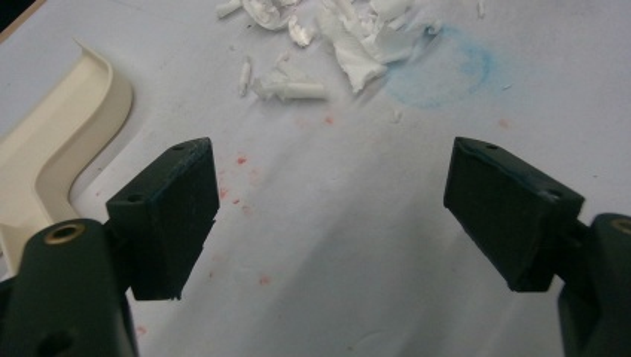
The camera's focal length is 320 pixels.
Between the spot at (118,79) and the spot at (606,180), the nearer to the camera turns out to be the spot at (606,180).
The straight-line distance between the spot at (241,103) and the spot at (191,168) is 91 mm.
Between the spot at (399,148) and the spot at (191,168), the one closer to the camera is the spot at (191,168).
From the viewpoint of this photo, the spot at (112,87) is 185 mm away.
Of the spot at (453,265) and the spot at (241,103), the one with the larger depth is the spot at (241,103).
